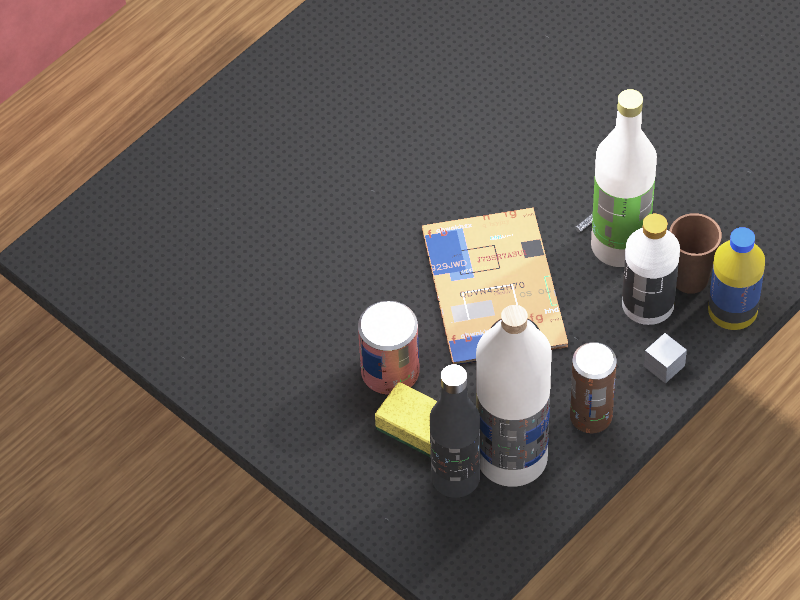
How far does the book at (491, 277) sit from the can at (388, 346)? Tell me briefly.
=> Straight line: 0.24 meters.
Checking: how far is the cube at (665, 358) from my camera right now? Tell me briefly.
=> Looks like 3.30 meters.
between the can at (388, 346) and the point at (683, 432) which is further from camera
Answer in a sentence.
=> The more distant is the point at (683, 432).
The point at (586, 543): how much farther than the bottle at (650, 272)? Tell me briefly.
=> Close to 0.67 meters.
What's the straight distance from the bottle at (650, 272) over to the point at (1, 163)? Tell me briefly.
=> About 1.48 meters.
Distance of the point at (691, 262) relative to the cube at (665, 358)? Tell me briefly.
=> Approximately 0.13 meters.
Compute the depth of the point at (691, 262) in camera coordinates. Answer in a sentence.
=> It's 3.33 meters away.
